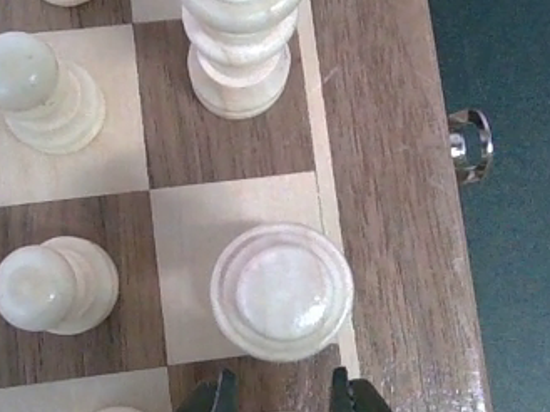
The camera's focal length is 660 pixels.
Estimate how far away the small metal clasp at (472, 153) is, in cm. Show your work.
Physical size ~ 1.4 cm
Edges: (469, 109), (474, 182)
Apparent size = sqrt((474 - 469)**2 + (182 - 109)**2) = 73 px
Depth = focal length * physical size / apparent size = 660 * 1.4 / 73 = 12.7 cm
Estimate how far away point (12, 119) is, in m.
0.10
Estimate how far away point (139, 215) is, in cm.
11.5
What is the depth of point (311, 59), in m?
0.12
